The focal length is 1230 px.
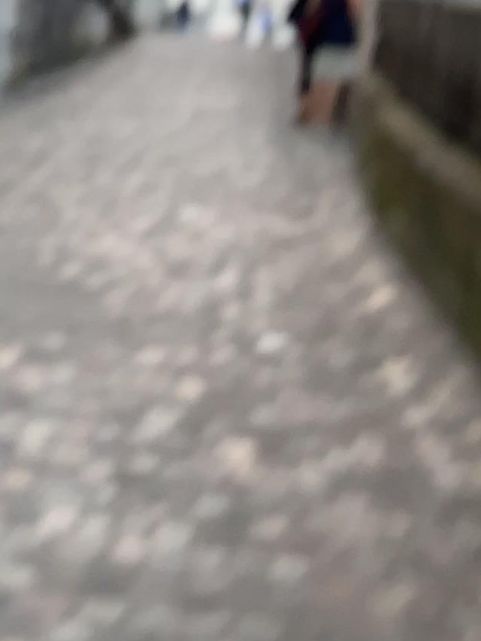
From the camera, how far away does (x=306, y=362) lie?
4583mm

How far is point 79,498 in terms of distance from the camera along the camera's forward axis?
127 inches

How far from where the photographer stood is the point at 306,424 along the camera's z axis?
3.96 metres

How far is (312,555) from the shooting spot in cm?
306
